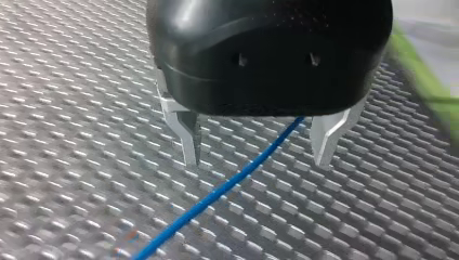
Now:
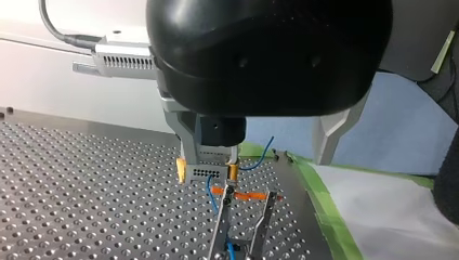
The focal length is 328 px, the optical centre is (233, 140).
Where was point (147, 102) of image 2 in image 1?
out of view
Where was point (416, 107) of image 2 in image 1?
out of view
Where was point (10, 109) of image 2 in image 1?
out of view
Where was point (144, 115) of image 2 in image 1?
out of view
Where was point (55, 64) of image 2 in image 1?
out of view
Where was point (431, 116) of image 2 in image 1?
out of view
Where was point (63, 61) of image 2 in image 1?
out of view
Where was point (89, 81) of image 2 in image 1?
out of view
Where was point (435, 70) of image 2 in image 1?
out of view
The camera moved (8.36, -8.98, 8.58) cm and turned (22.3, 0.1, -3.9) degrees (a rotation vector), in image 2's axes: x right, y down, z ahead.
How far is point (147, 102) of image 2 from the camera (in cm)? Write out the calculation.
In image 1: out of view, so can't triangulate
Depth by eye ≈ 107.1 cm
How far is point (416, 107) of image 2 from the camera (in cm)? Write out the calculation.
In image 1: out of view, so can't triangulate
Depth by eye ≈ 94.5 cm
